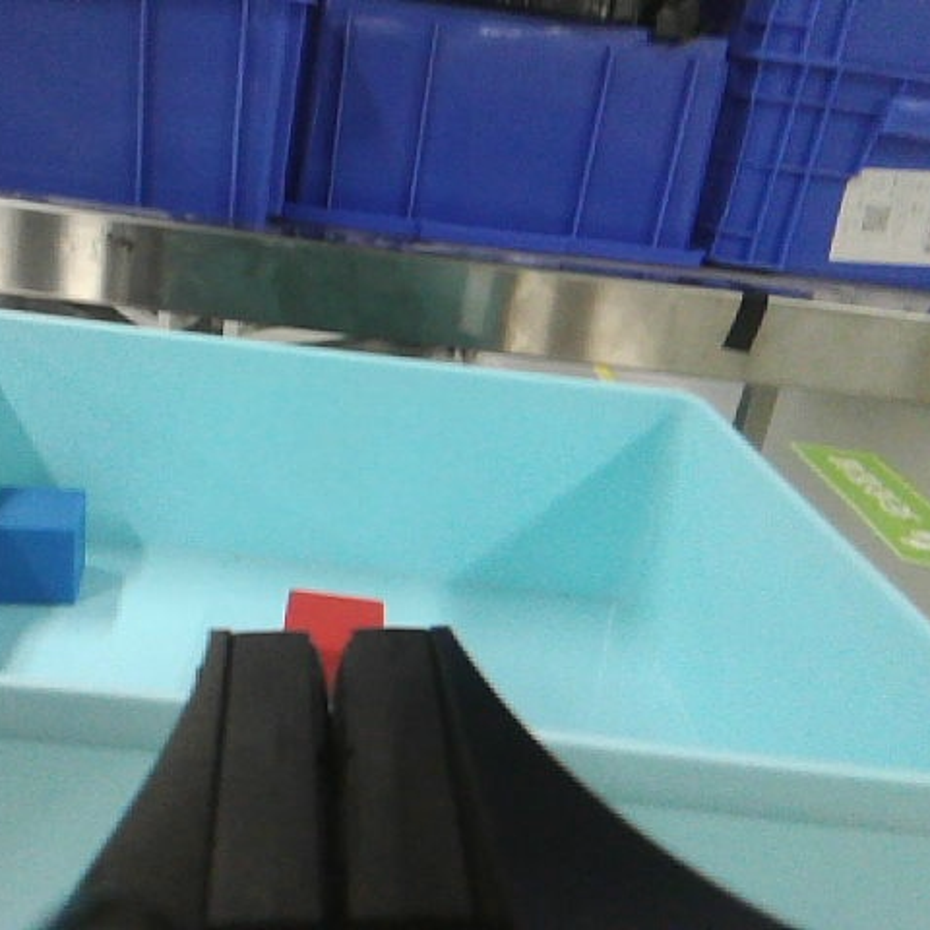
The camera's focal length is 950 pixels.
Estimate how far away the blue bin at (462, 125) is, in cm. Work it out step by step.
Actual span ≈ 32.5 cm
Edge pixels: (310, 107), (706, 156)
Span in the image = √((706 - 310)² + (156 - 107)²) = 399 px
Depth = focal length · actual span / span in the image = 950 · 32.5 / 399 = 77.4 cm
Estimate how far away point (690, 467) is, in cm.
39.1
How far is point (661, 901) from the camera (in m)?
0.067
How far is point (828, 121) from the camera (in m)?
0.778
